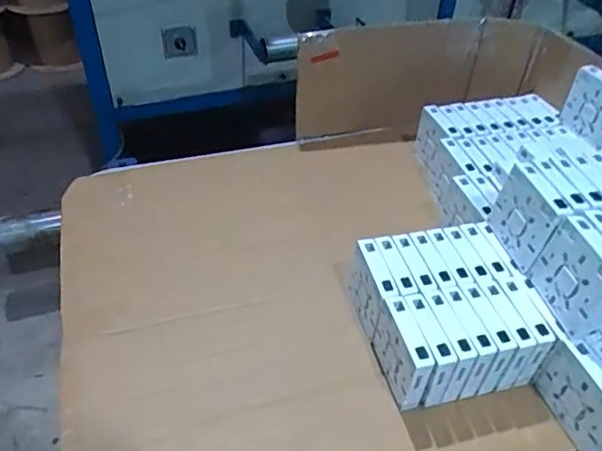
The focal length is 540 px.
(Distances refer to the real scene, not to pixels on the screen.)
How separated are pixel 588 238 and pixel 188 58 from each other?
1210 mm

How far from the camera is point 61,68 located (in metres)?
2.57

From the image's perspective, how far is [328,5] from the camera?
1.44 metres

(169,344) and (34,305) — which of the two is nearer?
(169,344)

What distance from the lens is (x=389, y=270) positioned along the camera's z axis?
1.937ft

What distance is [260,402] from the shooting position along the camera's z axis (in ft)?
1.90

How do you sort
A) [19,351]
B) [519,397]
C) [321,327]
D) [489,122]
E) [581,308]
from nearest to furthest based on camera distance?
1. [581,308]
2. [519,397]
3. [321,327]
4. [489,122]
5. [19,351]

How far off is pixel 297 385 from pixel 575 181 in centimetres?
36.8

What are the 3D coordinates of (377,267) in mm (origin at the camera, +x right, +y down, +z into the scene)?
(84, 47, 599)

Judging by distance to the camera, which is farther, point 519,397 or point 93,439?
point 519,397

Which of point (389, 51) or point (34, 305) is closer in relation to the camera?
point (389, 51)

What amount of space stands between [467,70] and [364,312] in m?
0.50

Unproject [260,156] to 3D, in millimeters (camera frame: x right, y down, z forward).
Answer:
(-70, -118, 923)

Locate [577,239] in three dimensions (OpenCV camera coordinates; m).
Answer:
(0.263, 0.013, 0.522)

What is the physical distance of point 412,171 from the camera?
92.8 centimetres

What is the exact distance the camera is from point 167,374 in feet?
1.97

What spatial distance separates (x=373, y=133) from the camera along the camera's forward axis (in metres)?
0.95

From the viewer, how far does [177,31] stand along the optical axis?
4.713 feet

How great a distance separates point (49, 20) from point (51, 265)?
4.213 feet

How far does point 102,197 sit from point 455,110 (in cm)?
57.2

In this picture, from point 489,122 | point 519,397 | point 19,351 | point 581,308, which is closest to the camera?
point 581,308

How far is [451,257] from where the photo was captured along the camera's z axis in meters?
0.61

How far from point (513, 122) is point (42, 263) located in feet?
4.36
